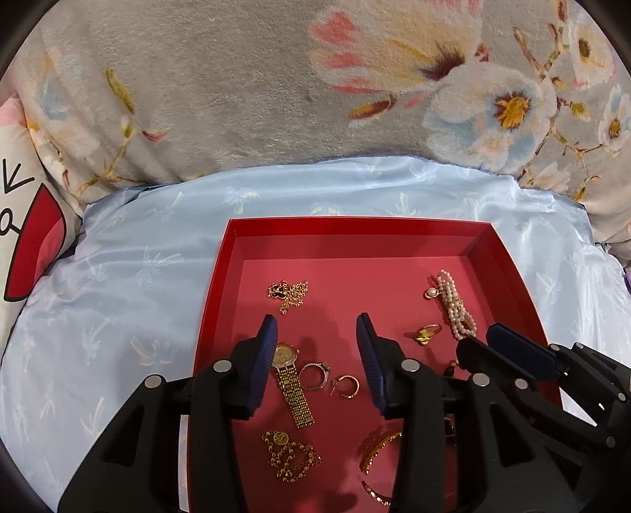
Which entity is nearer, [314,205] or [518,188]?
[314,205]

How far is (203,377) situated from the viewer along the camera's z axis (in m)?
0.068

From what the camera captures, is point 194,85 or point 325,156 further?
point 325,156

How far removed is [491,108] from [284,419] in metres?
0.383

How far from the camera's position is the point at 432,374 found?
0.068 m

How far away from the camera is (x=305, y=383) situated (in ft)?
0.490

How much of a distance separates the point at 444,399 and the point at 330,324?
4.80 inches

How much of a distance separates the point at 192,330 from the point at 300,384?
0.319 feet

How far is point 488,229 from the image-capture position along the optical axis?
0.625ft

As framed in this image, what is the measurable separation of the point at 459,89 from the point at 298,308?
289 mm

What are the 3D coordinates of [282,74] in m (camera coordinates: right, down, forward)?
(-0.032, -0.180, 0.190)

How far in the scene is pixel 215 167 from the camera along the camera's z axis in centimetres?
27.8

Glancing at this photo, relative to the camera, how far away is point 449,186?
26.5 cm

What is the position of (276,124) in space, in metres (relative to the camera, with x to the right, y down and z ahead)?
(-0.044, -0.149, 0.242)

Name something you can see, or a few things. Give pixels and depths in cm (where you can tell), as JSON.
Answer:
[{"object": "red tray", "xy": [355, 227], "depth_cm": 19.3}, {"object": "silver ring", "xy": [314, 375]}]

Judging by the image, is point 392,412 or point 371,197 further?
point 371,197

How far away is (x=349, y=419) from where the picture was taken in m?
0.133

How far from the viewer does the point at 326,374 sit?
0.153 metres
